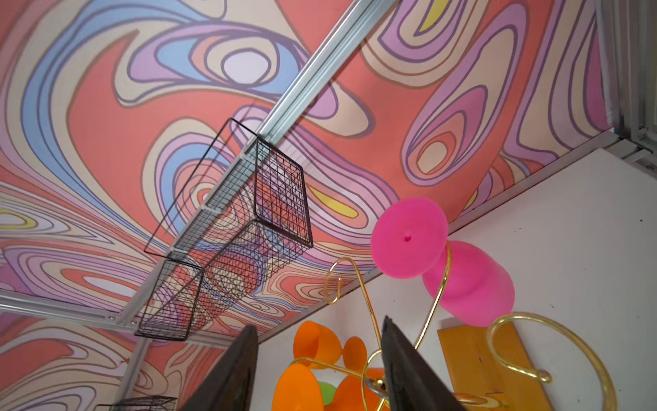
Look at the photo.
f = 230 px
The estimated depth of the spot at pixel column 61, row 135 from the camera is 372 mm.
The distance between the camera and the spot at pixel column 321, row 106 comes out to 365 mm.
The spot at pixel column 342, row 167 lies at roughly 445 mm from the camera.
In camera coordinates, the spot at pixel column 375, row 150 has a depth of 423 mm.
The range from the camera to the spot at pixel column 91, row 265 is 581 mm.
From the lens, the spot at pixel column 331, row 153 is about 423 mm away.
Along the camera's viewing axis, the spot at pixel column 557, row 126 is 407 mm out.
